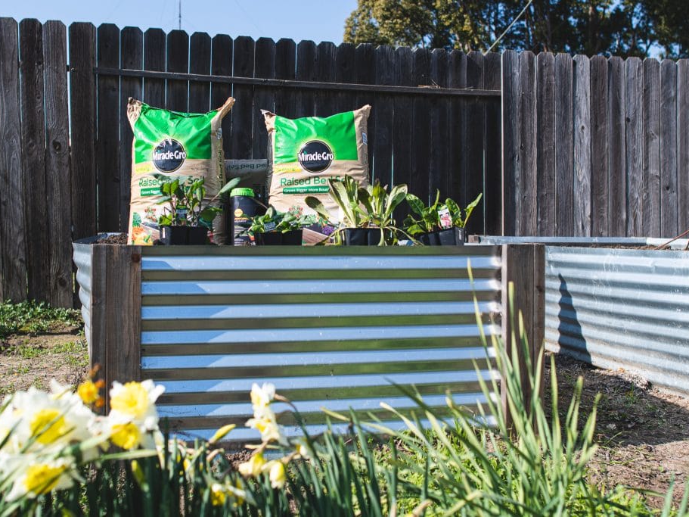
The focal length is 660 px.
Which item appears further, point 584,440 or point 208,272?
point 208,272

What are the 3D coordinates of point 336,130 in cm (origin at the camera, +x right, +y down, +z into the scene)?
(-3, -54, 281)

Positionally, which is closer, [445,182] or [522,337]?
[522,337]

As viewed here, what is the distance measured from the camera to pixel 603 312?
297 centimetres

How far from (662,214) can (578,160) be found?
0.83 metres

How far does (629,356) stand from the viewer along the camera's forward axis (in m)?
2.85

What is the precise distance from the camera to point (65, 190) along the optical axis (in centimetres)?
394

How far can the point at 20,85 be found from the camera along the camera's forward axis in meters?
3.90

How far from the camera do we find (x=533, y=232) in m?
4.74

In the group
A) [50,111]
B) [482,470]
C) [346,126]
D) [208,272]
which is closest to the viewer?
[482,470]

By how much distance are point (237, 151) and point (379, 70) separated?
1.12 meters

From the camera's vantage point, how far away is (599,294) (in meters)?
2.98

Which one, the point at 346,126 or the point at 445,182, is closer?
the point at 346,126

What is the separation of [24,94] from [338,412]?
126 inches

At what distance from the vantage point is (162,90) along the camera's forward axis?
4.14m

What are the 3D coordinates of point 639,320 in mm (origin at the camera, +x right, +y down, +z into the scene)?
(1230, 259, 2774)

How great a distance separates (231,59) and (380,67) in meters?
0.99

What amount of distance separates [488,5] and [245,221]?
17.2m

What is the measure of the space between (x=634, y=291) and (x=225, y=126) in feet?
8.62

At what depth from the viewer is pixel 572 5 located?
16760 millimetres

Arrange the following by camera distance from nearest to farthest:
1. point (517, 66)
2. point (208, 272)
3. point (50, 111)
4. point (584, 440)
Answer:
1. point (584, 440)
2. point (208, 272)
3. point (50, 111)
4. point (517, 66)

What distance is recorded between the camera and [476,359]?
179 cm

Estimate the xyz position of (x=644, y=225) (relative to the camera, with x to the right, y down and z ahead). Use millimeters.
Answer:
(2264, -251, 5016)
